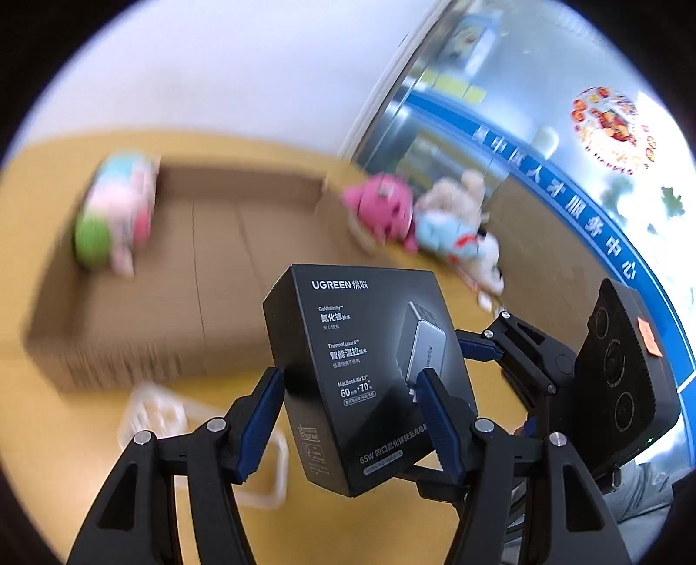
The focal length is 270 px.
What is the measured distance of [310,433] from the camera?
9.8 centimetres

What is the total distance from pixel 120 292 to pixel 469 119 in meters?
0.979

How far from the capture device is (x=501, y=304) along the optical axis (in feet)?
2.284

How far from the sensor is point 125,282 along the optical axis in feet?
0.753

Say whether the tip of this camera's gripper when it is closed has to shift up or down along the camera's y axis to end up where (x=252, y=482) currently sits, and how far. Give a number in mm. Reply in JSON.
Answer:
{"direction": "down", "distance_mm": 114}

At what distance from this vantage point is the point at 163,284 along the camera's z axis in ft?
0.847

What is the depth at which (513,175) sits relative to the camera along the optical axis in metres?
0.610

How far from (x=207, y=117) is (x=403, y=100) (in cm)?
72.6

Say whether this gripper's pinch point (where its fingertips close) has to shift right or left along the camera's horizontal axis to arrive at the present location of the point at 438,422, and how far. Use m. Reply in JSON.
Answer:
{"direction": "right", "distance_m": 0.032}

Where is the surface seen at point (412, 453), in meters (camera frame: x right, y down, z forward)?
(0.028, 0.066, 0.101)

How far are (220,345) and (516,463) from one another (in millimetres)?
182

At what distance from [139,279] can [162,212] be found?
147 mm

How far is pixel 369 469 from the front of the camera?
89 millimetres

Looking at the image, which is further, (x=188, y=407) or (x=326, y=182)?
(x=326, y=182)

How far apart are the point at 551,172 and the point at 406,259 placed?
0.507m

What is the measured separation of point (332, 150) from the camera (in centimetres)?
94.8

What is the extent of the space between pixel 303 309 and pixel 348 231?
0.371 m

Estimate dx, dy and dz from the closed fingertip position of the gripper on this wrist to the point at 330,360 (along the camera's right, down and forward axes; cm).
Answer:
(-0.6, -1.3, -3.4)

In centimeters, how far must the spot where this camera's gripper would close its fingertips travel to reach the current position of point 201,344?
10.6

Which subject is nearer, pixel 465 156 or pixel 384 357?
pixel 384 357

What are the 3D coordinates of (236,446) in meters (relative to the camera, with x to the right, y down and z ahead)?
(-0.033, 0.043, 0.067)

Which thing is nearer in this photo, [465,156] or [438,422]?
[438,422]

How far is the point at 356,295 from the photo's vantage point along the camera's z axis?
111 mm

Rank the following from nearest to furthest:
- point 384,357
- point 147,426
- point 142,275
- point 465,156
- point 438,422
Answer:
point 438,422 < point 384,357 < point 147,426 < point 142,275 < point 465,156

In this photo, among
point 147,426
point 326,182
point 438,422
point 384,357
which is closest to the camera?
point 438,422

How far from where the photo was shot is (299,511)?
0.172 m

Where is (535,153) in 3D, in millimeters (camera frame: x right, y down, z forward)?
(532, -422, 537)
